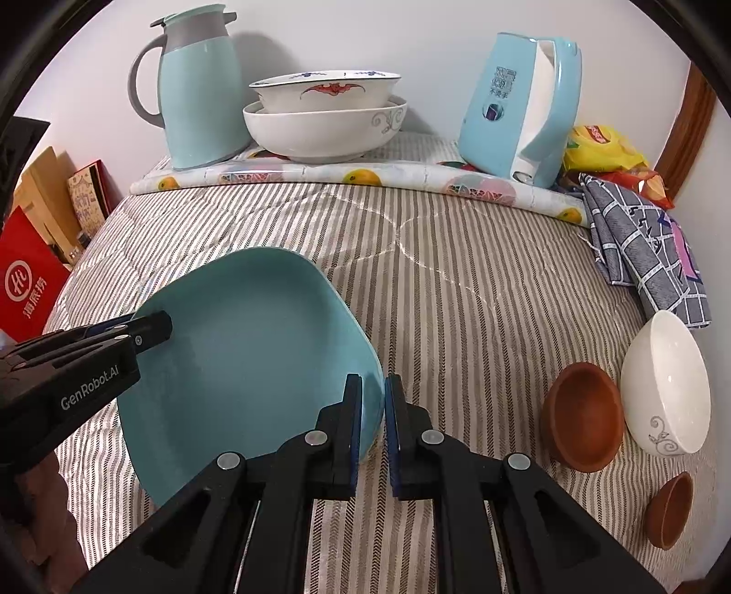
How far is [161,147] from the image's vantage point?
1.220 feet

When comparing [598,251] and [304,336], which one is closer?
[304,336]

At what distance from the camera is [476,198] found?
0.27m

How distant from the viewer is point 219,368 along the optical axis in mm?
148

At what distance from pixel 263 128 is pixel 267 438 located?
0.28 m

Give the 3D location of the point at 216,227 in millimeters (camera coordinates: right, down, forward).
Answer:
(-150, -82, 235)

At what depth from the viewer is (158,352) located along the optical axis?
0.14 metres

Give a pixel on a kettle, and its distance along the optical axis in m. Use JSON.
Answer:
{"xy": [520, 105], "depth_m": 0.215}

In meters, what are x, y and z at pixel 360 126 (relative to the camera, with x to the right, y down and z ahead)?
(-0.010, -0.178, 0.229)

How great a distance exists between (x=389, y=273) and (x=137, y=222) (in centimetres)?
31.2

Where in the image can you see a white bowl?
[662,383]

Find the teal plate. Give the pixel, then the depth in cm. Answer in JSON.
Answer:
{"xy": [255, 360], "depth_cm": 15.2}

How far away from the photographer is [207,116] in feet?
0.81

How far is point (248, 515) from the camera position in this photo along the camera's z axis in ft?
0.18

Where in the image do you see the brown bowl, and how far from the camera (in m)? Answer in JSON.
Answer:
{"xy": [585, 415], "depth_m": 0.143}

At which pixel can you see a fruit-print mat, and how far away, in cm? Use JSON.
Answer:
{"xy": [365, 175], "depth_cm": 25.9}

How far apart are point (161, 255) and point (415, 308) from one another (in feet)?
0.79

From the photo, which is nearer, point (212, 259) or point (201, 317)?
point (201, 317)

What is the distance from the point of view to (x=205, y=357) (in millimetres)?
149

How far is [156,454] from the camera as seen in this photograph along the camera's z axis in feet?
0.36

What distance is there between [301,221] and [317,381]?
155 millimetres

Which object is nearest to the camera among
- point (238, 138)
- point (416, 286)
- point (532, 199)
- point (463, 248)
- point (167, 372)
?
point (167, 372)

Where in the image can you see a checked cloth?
(640,246)
